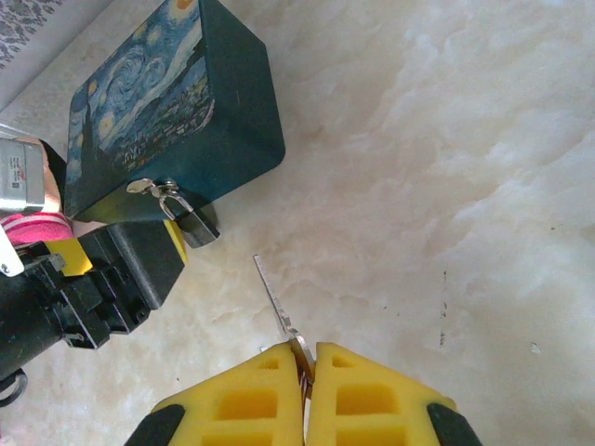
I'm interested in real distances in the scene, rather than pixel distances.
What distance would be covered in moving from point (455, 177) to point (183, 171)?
17.0 cm

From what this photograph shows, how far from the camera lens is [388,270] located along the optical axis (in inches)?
8.19

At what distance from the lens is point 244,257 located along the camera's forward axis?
0.892ft

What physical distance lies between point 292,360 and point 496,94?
18.5 cm

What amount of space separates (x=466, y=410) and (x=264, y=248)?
15.6cm

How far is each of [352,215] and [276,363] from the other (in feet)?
0.515

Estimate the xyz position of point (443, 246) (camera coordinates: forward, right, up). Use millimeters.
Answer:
(193, 78, -10)

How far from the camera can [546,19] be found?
188 mm

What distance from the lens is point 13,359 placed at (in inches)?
7.66

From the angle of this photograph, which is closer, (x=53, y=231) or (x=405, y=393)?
(x=405, y=393)

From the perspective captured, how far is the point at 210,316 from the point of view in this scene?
0.919 feet

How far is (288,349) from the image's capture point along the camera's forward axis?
8.6 centimetres

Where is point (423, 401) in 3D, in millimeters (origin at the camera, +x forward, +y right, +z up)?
(64, 22, -31)

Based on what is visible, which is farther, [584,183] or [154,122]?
[154,122]

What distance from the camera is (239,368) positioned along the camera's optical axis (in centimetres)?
7.8

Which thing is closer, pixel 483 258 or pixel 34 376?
pixel 483 258

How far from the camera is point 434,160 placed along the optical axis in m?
0.206

